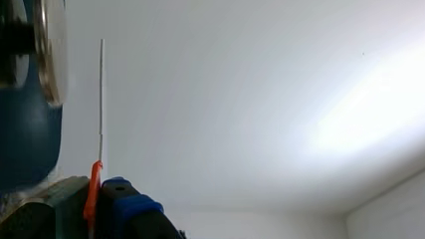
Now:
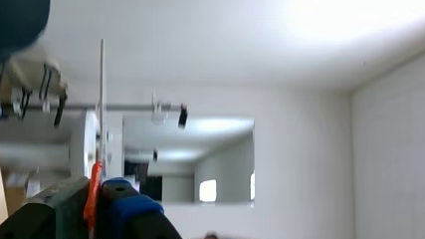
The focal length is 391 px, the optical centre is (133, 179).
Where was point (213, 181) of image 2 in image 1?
out of view
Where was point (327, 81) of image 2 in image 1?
[319, 205]
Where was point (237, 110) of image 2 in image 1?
[235, 233]
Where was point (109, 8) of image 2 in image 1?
[111, 143]
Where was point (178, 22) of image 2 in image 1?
[174, 155]
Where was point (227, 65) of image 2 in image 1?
[222, 191]
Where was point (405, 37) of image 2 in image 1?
[384, 165]
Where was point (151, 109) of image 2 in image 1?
hidden
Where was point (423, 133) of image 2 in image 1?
out of view
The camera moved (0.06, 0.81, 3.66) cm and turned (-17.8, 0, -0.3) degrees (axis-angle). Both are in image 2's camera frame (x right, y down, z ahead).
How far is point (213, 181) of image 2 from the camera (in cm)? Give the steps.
In image 1: out of view, so can't triangulate
Depth ≈ 292.7 cm
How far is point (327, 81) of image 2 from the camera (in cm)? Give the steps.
In image 1: (319, 205)
Lens distortion: small
With the camera's turn undone = (319, 205) rotated by (17.8, 0, 0.3) degrees = (324, 83)
Parallax in x = 324 − 327 = -3 px, too small to triangulate
Depth ≈ 232.3 cm
